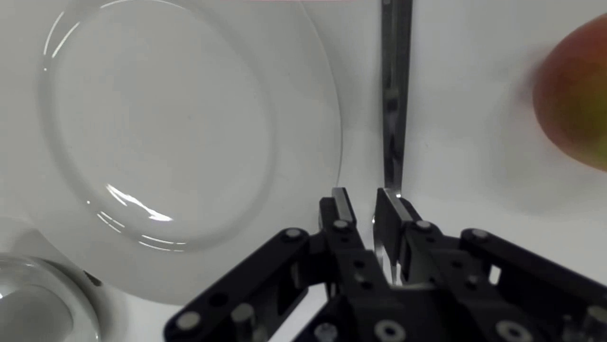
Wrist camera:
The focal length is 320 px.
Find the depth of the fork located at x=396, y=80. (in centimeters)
It's about 18.4 centimeters away.
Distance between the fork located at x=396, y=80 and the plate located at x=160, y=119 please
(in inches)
Somewhere around 6.1 inches.
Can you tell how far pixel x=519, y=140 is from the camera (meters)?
Roughly 0.184 meters.
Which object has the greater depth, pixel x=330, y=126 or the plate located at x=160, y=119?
The plate located at x=160, y=119 is farther.
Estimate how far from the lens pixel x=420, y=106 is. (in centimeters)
Approximately 19.0 centimeters.
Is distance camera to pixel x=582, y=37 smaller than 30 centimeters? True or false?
true
